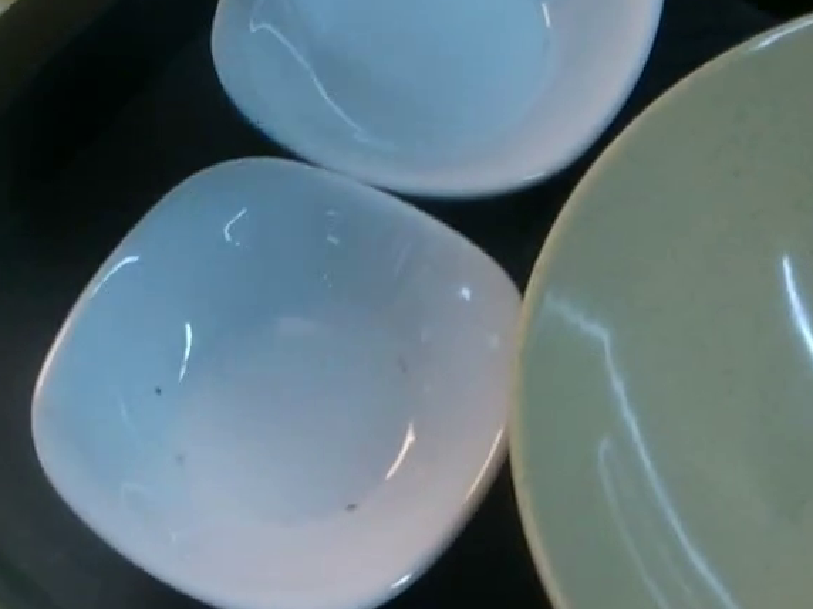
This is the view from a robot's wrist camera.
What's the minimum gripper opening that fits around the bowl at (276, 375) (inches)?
Approximately 5.1 inches.
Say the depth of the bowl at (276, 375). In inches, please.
The camera is 15.2 inches from the bowl at (276, 375).
